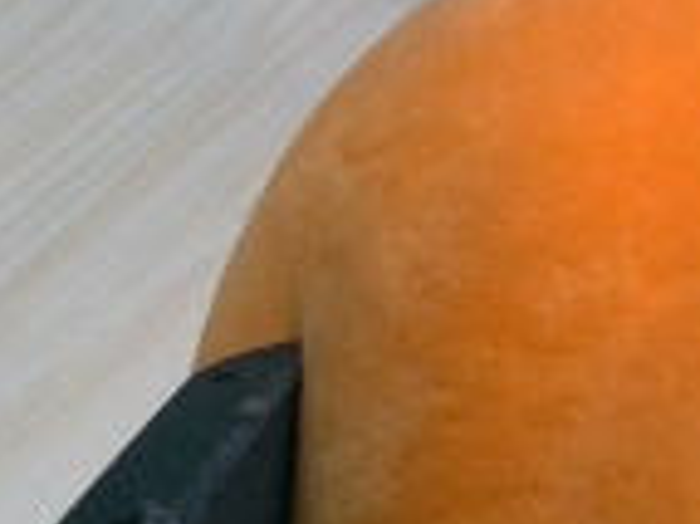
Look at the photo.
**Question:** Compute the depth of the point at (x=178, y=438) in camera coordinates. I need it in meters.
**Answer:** 0.079 m

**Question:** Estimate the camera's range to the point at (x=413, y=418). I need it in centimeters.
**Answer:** 7.8 cm

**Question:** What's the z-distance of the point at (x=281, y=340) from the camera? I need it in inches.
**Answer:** 3.8 in

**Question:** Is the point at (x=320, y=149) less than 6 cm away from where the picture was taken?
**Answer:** No

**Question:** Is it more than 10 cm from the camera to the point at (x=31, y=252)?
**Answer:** Yes

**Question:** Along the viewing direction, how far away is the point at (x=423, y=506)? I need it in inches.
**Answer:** 3.0 in

